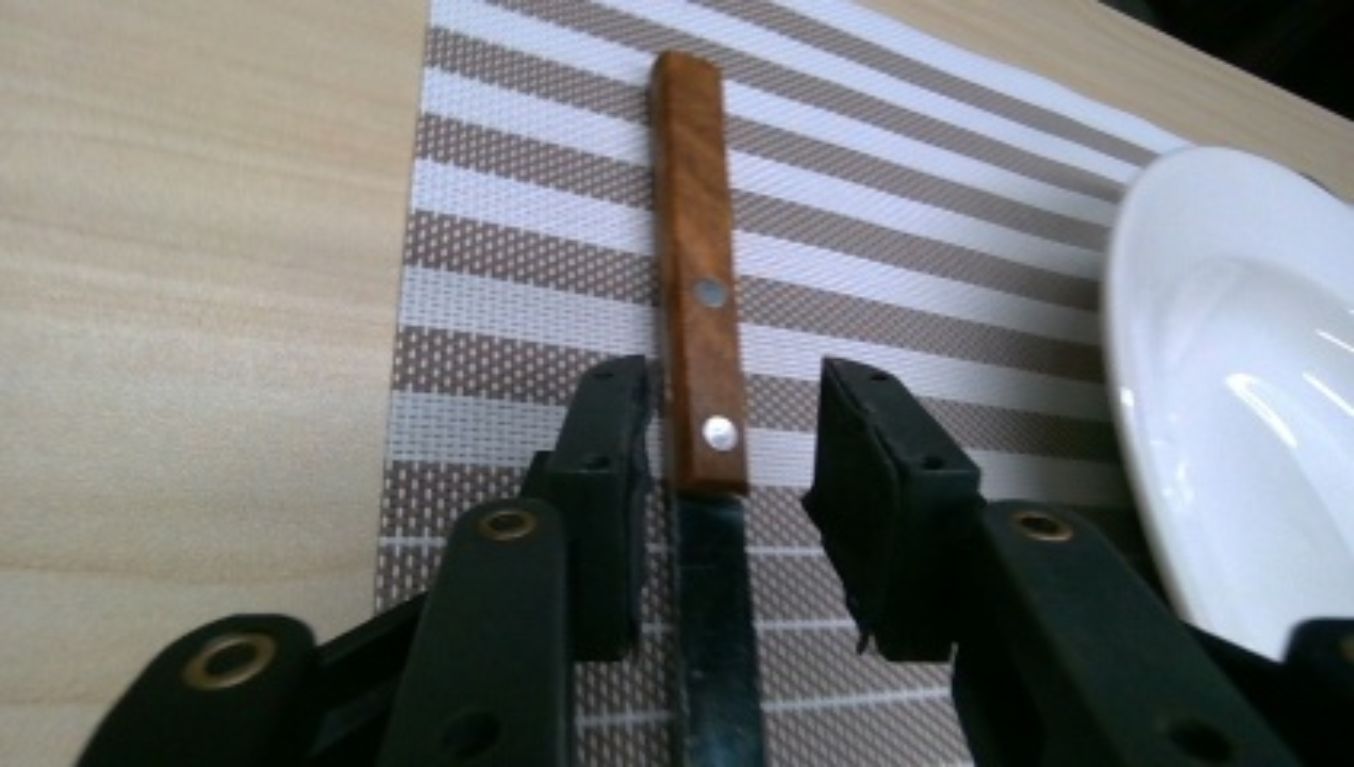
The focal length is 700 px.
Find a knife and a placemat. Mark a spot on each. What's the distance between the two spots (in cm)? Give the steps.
Knife: at (716, 739), depth: about 8.9 cm
Placemat: at (934, 170), depth: about 19.0 cm
Offset in the image plane: about 12.3 cm
Depth offset = 19.0 - 8.9 = 10.1 cm
Straight-line distance = sqrt(offset in the image plane^2 + depth offset^2) = sqrt(12.3^2 + 10.1^2) = 15.9 cm
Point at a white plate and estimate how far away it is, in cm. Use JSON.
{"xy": [1227, 279], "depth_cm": 18.3}
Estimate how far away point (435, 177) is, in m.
0.126
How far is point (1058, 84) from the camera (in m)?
0.244
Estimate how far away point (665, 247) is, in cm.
13.3
